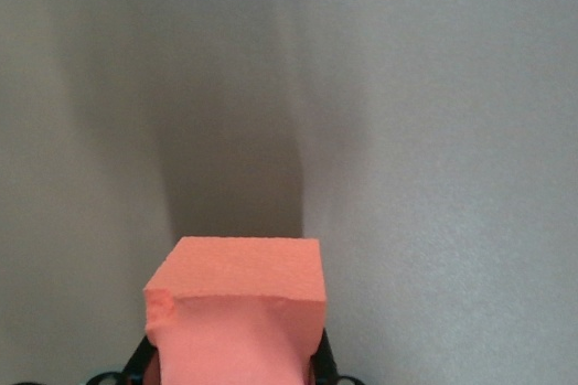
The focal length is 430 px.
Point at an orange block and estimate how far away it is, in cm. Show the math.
Position in the image: (235, 305)
Edge pixels: (158, 348), (316, 348)
Size in pixels = 316 - 158 = 158 px
Physical size ≈ 5.1 cm
Distance from the camera = focal length × physical size / size in pixels = 430 × 5.1 / 158 = 13.9 cm
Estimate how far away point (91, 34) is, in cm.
21.3
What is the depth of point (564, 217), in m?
0.19
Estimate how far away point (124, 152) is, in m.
0.23
